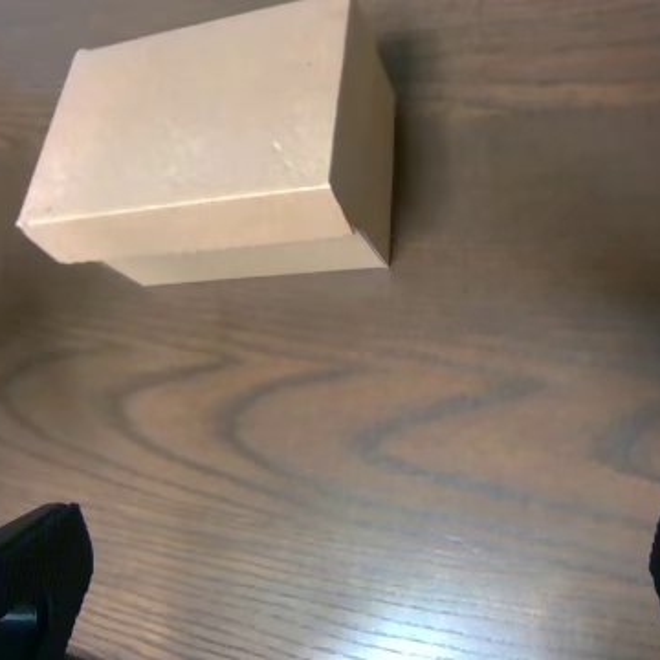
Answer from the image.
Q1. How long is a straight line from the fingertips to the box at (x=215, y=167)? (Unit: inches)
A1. about 10.1 inches

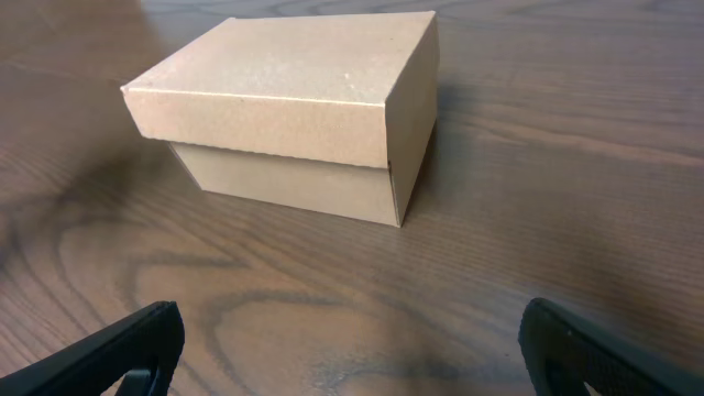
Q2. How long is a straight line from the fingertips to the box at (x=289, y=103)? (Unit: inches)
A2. about 5.4 inches

